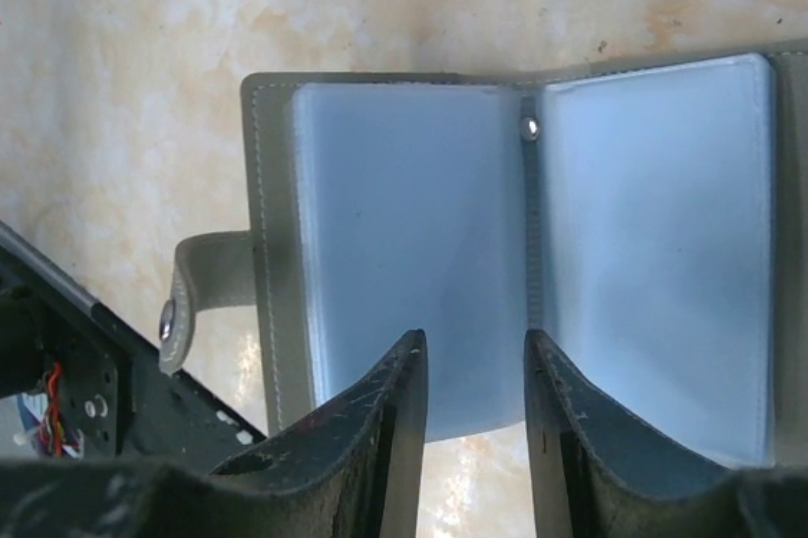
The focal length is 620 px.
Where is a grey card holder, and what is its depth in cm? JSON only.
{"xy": [592, 203], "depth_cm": 15.7}
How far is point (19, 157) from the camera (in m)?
0.38
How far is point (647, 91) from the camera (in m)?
0.14
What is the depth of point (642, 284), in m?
0.15
